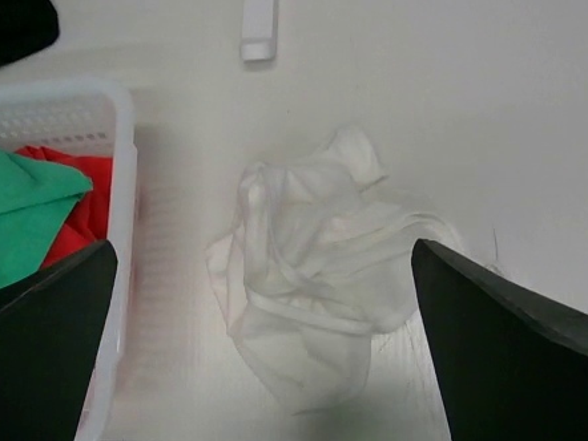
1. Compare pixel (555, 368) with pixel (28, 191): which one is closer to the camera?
Going with pixel (555, 368).
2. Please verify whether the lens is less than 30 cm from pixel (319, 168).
No
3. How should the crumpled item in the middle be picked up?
Pinch a raised fold gently
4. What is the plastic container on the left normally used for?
Storing or carrying items
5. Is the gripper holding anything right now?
No, its jaws are open and it doesn't appear to be holding anything.
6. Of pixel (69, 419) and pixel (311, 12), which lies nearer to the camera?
Pixel (69, 419) is nearer the lens.
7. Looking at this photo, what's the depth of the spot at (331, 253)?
Its depth is about 41.3 cm.
